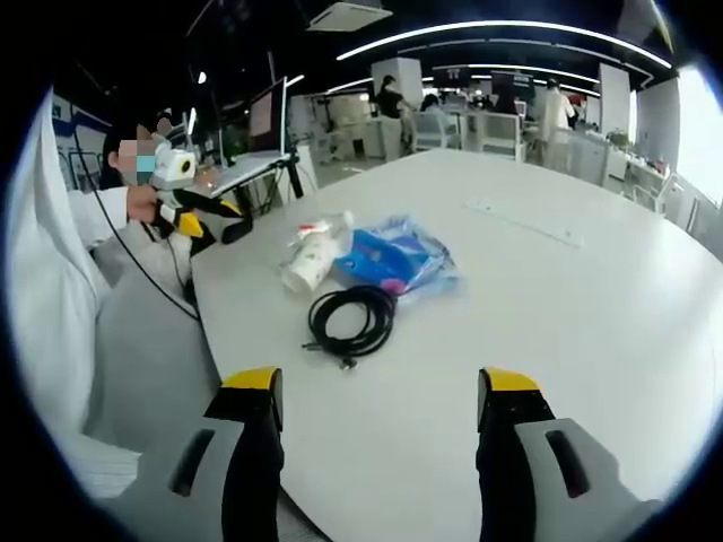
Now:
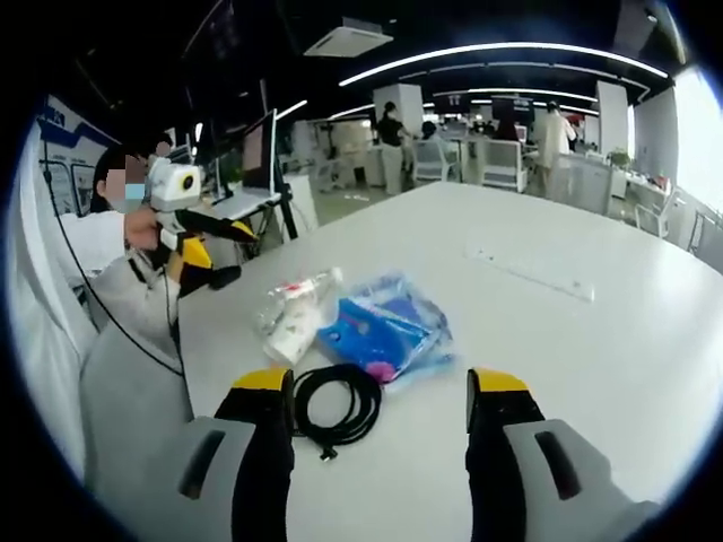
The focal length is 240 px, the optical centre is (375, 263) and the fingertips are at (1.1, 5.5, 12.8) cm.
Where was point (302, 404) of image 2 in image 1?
[320, 323]
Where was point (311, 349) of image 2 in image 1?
[327, 278]
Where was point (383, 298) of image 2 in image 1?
[391, 236]
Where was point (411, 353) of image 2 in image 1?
[420, 270]
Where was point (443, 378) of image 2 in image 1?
[449, 296]
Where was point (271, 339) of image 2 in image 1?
[292, 266]
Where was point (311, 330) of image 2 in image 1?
[328, 258]
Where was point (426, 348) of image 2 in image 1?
[432, 270]
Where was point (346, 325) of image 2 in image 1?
[359, 255]
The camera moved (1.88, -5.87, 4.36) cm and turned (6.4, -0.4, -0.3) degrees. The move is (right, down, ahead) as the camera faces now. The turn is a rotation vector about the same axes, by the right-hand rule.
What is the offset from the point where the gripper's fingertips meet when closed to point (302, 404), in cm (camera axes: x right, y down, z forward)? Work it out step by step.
Same point in image 1: (320, 323)
Lens distortion: too large to triangulate
Depth by eye: about 23.5 cm
Right of the camera: about -8.5 cm
Down from the camera: about 16.5 cm
From the fingertips = (right, down, depth) - fingertips = (-8.5, 16.5, 23.5) - (1.1, 5.5, 12.8) = (-9.6, 11.0, 10.7) cm
Would closing now pinch that exact spot? no
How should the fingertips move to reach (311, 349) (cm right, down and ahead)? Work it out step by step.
Same point in image 1: (327, 278)
Lens distortion: too large to triangulate
Depth by eye: about 32.3 cm
Right of the camera: about -9.3 cm
Down from the camera: about 12.5 cm
From the fingertips = (right, down, depth) - fingertips = (-9.3, 12.5, 32.3) - (1.1, 5.5, 12.8) = (-10.4, 7.0, 19.5) cm
Would closing now pinch that exact spot? no
